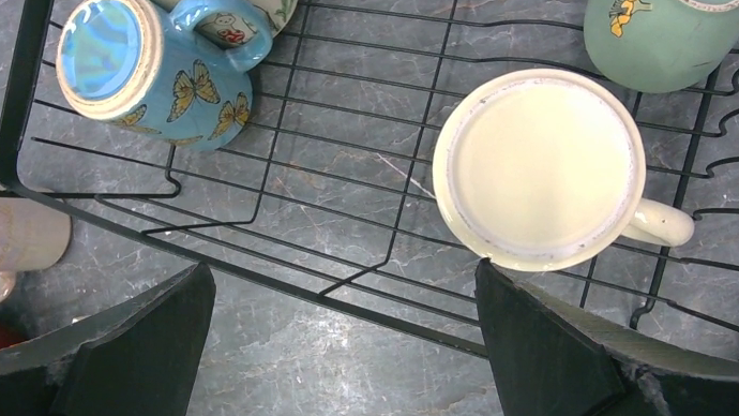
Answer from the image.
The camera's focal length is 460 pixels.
<question>A crop window starts centred on the image; to bring it closer to the green mug at (669, 10), should it slide left or right?</question>
<answer>Right</answer>
<question>If this image loads line by line from the bottom up, which of the green mug at (669, 10) or the blue butterfly mug at (150, 79) appears on screen first?</question>
<answer>The blue butterfly mug</answer>
<question>For the blue butterfly mug at (150, 79) to come early in a sideways sweep across the picture, which side should the sweep start on, right or left?</question>
<answer>Left</answer>
<question>Would the NumPy slice img[:, :img.shape[1] // 2] include the green mug at (669, 10)?</question>
<answer>No</answer>
